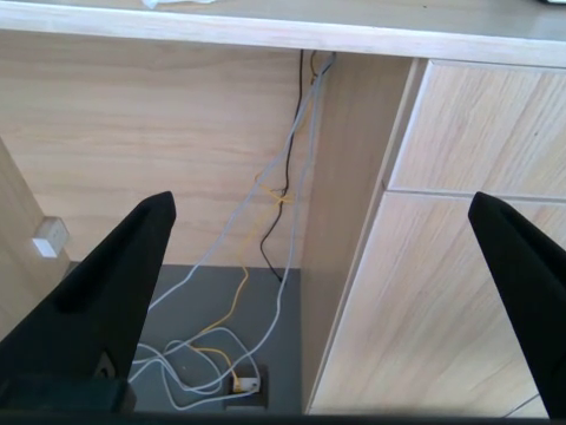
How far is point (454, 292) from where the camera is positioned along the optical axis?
20.58 inches

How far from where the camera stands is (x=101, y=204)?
3.581 feet

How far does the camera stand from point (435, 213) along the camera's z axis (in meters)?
0.41

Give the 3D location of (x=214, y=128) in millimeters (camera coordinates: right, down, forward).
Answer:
(-156, -189, 895)

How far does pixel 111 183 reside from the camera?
1.03m

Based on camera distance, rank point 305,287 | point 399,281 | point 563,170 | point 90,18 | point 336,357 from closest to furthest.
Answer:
point 90,18, point 563,170, point 399,281, point 336,357, point 305,287

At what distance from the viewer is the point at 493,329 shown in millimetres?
592

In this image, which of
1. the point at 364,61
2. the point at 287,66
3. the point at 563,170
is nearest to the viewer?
the point at 563,170

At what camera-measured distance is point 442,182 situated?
1.226 ft

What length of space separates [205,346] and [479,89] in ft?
3.23

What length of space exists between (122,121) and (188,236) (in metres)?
0.40

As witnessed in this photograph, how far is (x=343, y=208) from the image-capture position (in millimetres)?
549

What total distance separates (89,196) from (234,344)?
565 millimetres

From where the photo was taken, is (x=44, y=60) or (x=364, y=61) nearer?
(x=364, y=61)

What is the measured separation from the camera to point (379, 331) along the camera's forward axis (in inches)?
22.94

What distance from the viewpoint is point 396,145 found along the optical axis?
34.6cm

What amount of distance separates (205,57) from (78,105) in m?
0.32

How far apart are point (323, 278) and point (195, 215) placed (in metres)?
0.52

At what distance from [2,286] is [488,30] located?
1.12m

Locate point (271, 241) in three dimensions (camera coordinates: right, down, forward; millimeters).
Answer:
(-32, 91, 1170)

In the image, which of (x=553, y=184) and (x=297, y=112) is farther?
(x=297, y=112)

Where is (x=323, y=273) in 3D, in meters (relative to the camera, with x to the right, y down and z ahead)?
(0.076, 0.114, 0.711)

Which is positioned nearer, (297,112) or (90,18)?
(90,18)
